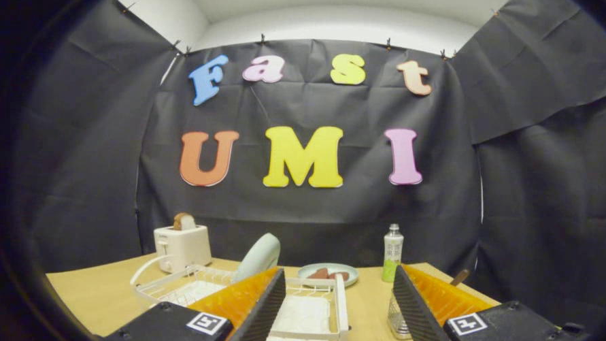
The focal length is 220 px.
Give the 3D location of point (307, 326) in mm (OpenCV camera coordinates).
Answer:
(-11, 341, 319)

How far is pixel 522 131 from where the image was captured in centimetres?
56.4

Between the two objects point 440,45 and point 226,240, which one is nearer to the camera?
point 226,240

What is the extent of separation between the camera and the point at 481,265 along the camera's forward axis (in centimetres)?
72.2

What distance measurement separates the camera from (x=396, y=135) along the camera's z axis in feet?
3.24

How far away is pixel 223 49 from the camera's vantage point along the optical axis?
3.731ft

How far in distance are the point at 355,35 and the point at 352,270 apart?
1561 mm

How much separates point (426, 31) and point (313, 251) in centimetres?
194.1

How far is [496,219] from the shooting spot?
2.297 ft

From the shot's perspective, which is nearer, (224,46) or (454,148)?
(454,148)

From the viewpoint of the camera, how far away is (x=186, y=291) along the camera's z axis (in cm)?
42.6

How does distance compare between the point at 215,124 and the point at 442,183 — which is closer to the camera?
the point at 442,183

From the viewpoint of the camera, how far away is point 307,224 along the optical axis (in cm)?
91.4

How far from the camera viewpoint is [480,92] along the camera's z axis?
82.7 centimetres

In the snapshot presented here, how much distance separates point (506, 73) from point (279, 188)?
1.29 m

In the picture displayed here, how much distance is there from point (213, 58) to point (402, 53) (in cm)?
120.8

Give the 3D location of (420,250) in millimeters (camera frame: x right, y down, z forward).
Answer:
(539, 429, 855)

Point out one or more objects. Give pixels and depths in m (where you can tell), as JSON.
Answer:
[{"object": "white toaster", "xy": [181, 246], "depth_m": 0.567}, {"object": "brown handle", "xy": [460, 277], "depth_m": 0.239}, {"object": "mesh metal basket", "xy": [398, 325]}, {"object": "white wire dish rack", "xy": [309, 314]}, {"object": "pale mint-green round plate", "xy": [260, 255]}]
